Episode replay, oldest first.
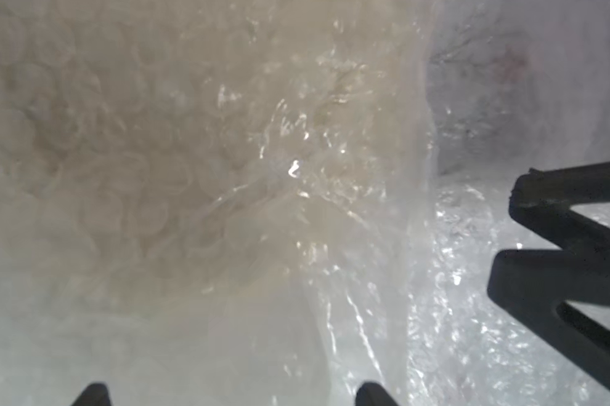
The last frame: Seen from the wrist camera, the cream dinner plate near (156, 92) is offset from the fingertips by 1.0in to the left.
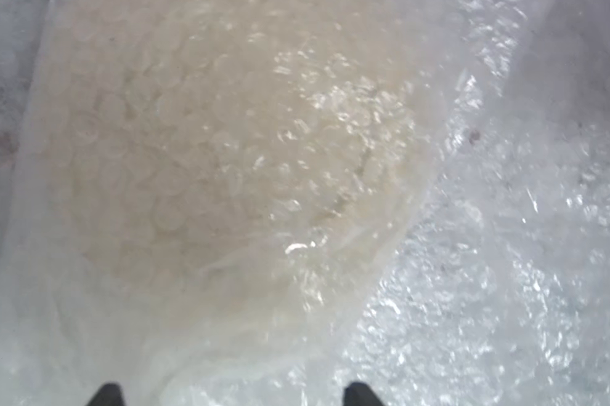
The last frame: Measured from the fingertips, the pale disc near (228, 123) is 3.7in away.
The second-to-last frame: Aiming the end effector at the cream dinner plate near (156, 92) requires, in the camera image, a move up.
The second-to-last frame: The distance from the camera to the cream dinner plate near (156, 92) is 4.7in.
